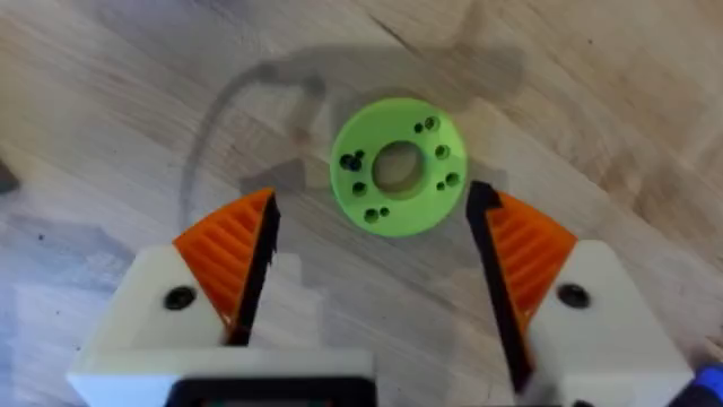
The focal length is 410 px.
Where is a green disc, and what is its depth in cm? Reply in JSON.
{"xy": [390, 210], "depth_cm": 26.6}
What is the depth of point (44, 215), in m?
0.260
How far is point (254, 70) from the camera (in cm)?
25.7
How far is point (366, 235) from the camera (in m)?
0.288
